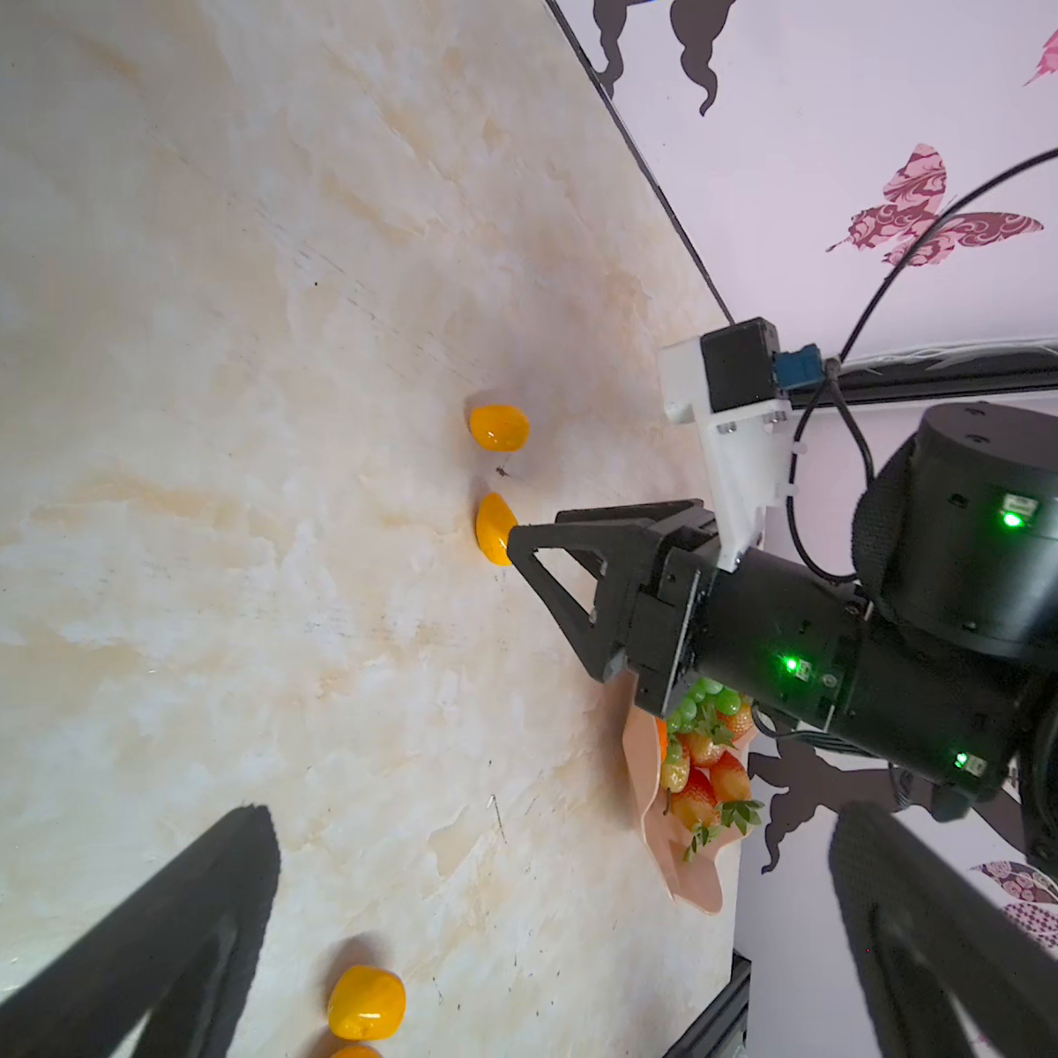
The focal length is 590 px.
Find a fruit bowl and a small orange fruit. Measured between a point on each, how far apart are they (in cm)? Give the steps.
Fruit bowl: pixel (690, 875), depth ≈ 46.8 cm
Small orange fruit: pixel (367, 1001), depth ≈ 25.0 cm
Offset across the image ≈ 20.5 cm
Depth offset = 46.8 − 25.0 = 21.8 cm
Straight-line distance = √(offset across the image² + depth offset²) = √(20.5² + 21.8²) = 29.9 cm
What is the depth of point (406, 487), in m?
0.29
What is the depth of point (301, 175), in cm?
24.2
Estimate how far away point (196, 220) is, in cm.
20.8
